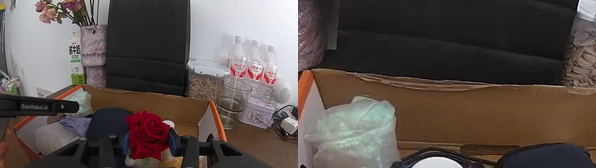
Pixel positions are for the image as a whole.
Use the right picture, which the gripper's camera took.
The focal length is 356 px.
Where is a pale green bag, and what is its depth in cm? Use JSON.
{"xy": [353, 139], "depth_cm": 20.8}
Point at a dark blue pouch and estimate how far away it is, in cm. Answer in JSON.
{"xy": [551, 162], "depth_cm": 20.0}
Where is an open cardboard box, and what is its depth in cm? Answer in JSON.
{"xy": [475, 105], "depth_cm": 30.3}
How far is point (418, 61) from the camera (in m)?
0.397
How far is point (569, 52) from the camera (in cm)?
41.0
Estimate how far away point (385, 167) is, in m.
0.213
